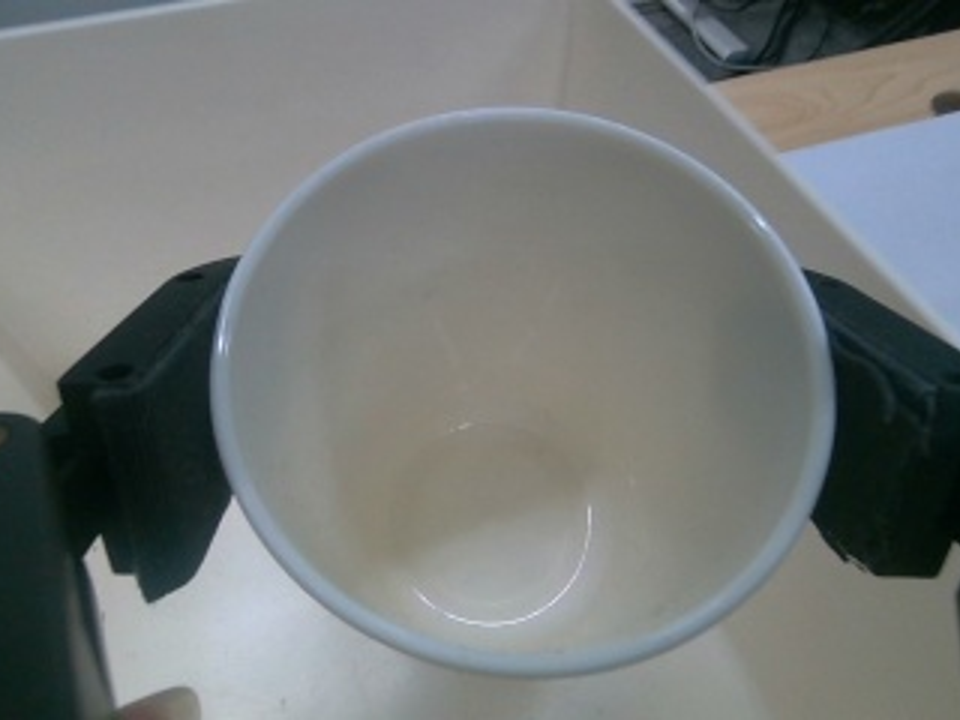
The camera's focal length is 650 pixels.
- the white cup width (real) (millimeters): 79
